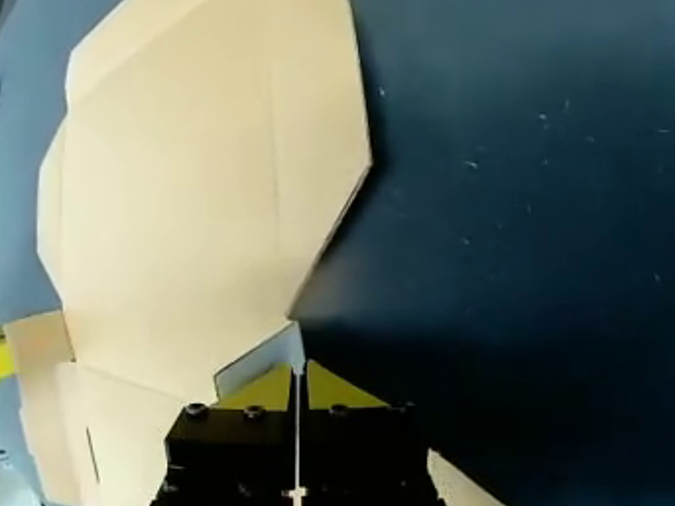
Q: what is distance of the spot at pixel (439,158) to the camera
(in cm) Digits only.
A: 10.7
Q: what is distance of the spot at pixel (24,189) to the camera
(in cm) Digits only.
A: 28.8
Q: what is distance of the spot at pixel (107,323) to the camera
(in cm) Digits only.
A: 19.5
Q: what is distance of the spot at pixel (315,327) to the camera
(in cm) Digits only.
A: 12.9
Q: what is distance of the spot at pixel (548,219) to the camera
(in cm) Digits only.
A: 9.3
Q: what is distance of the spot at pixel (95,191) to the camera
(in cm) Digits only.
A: 20.3
